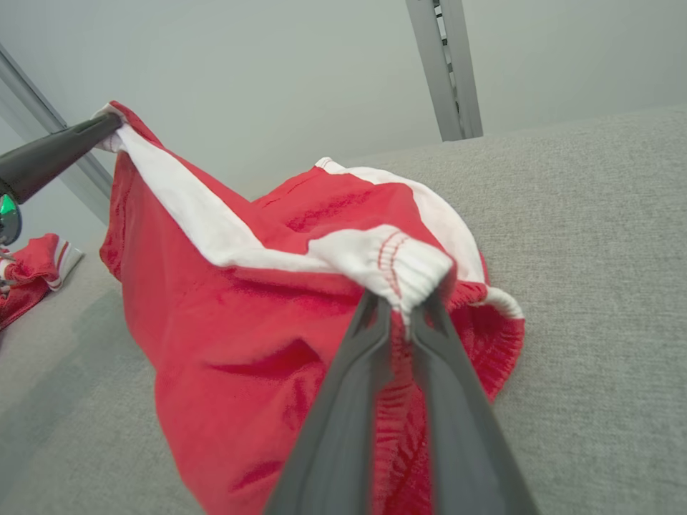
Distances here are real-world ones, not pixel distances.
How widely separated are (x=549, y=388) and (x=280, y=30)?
0.675 meters

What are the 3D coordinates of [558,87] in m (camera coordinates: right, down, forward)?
(0.320, -0.255, 0.486)

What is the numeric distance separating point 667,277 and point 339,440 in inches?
6.17

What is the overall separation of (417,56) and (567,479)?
0.592 meters

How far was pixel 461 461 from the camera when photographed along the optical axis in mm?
53

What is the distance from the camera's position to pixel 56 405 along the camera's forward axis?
25.4cm

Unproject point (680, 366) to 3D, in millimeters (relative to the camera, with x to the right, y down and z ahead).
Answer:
(118, 38, 108)

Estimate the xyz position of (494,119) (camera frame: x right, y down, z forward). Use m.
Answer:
(0.250, -0.230, 0.557)

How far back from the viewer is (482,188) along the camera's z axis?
23.3cm

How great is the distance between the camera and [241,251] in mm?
184

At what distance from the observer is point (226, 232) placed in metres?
0.196

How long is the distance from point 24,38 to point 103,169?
1.111ft

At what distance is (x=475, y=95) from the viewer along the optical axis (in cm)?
54.6

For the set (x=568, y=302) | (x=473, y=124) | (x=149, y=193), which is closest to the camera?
(x=568, y=302)

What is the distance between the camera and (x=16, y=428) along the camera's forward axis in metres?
0.257

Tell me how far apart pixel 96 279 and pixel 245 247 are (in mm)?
290

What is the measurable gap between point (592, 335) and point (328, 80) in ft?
2.042

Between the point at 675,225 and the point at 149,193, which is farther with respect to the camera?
the point at 149,193

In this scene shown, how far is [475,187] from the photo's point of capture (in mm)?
238

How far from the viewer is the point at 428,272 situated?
8.9cm

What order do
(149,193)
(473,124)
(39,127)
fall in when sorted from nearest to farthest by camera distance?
(149,193), (473,124), (39,127)

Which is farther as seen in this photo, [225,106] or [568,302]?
[225,106]

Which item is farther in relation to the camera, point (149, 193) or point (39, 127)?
point (39, 127)
